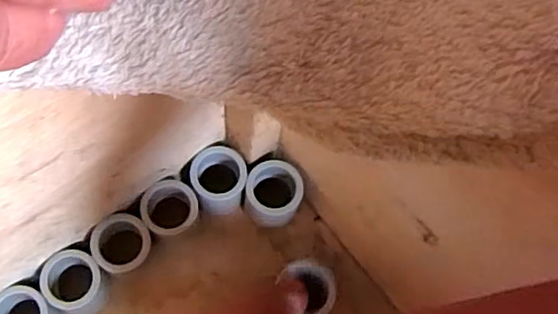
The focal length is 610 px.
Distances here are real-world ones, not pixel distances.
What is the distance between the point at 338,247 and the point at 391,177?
0.366 feet

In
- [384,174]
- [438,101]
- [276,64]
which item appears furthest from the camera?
[384,174]

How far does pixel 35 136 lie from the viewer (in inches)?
8.25

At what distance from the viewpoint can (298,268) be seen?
12.59 inches

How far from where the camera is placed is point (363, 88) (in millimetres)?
165

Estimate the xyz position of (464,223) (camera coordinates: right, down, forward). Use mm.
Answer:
(69, 25, 238)

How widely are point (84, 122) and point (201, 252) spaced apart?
0.152m

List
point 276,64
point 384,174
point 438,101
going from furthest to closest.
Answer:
point 384,174, point 276,64, point 438,101

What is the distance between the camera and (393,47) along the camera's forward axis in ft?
0.523

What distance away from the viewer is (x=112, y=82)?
171 millimetres

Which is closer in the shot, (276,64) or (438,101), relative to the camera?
(438,101)

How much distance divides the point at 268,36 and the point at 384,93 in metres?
0.036

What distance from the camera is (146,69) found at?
0.171 meters

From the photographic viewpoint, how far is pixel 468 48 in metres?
0.146

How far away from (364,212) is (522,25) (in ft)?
0.592

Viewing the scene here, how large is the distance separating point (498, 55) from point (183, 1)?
3.25 inches

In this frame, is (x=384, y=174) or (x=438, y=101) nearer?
(x=438, y=101)

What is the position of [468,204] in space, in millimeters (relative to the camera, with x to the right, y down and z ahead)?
(67, 17, 228)

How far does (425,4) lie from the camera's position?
150 mm

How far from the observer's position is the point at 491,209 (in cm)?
21.6

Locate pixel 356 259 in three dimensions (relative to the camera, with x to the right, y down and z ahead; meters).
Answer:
(0.044, 0.060, 0.358)

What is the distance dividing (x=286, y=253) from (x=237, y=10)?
21.3 centimetres
